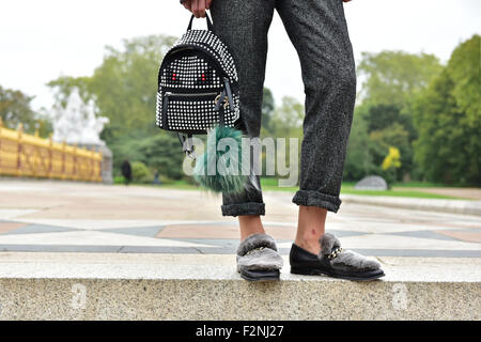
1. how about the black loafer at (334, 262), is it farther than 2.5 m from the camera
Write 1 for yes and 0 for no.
0
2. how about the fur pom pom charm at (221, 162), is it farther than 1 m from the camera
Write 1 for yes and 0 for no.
1
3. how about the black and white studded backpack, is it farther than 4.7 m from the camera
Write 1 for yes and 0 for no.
0
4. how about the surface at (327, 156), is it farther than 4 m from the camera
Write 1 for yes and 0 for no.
0
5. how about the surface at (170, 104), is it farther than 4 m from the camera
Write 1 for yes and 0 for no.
0
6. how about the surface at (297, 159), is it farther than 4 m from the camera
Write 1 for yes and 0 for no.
0
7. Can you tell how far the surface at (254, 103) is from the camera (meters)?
2.09 m
